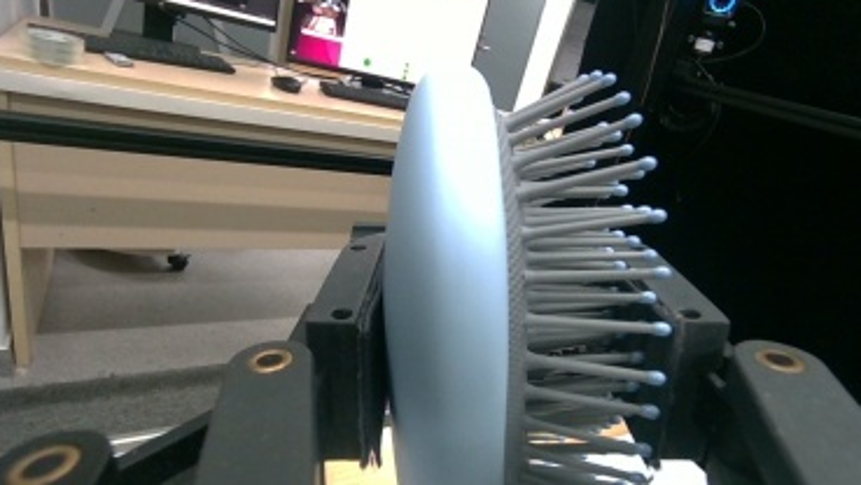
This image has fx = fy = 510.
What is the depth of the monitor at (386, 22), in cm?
164.2
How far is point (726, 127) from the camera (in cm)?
129.6
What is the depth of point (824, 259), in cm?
109.4
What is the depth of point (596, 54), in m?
1.267
